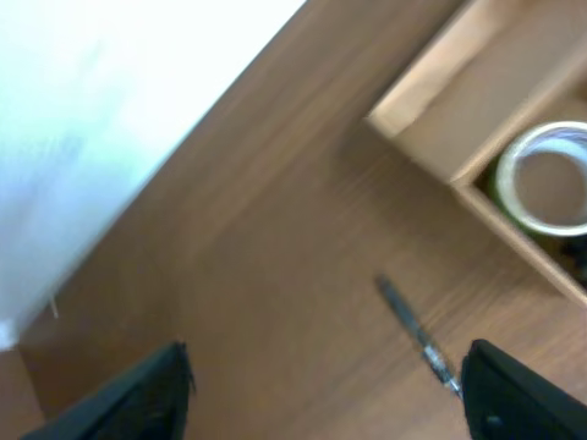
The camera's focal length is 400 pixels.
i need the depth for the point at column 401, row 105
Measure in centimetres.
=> About 40.9 centimetres
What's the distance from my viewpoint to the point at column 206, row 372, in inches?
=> About 20.4 inches
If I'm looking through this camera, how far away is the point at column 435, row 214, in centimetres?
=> About 40.1 centimetres
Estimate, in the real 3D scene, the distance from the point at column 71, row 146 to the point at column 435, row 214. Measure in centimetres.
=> About 42.9 centimetres
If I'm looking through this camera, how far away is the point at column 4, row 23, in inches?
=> About 14.4 inches
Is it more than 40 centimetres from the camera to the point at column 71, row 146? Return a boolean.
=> True
